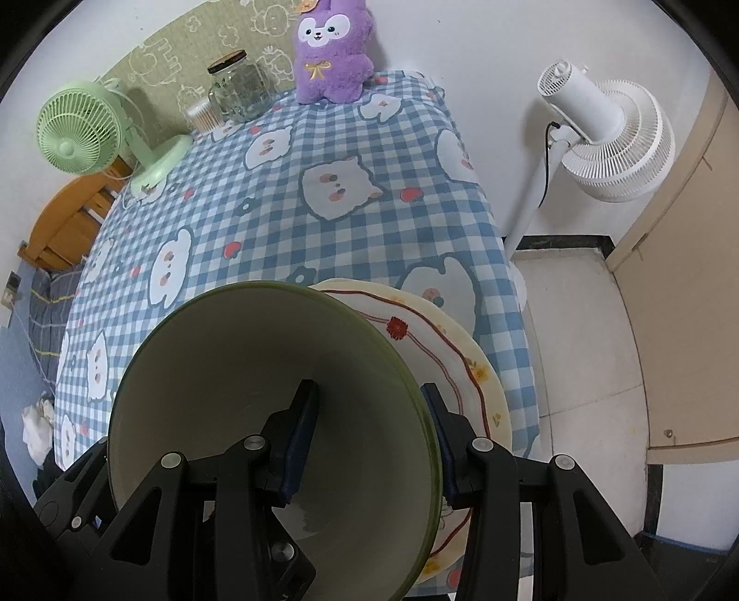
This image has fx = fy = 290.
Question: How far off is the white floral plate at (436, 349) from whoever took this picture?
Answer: 15.2 cm.

